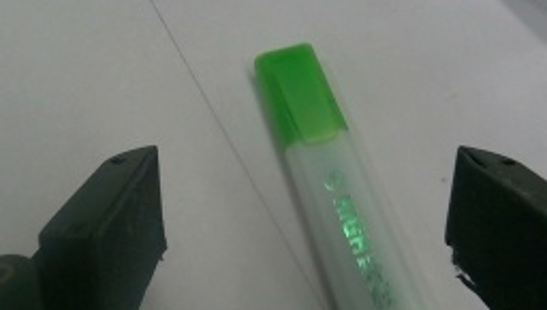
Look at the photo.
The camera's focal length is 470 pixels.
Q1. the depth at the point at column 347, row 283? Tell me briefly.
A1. Depth: 5.7 inches.

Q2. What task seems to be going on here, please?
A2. Picking up a green-ended, translucent item

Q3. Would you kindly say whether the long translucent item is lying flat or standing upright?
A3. It is lying flat on the pale surface.

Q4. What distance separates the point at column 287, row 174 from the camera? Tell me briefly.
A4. That's 6.7 inches.

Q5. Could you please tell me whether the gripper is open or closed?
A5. The gripper is open.

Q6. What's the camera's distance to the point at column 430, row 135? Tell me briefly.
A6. 7.0 inches from the camera.

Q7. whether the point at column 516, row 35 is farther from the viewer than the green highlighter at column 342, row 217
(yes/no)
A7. yes

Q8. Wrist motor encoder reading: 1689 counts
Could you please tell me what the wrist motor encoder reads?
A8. The wrist motor encoder reads 1689 counts.

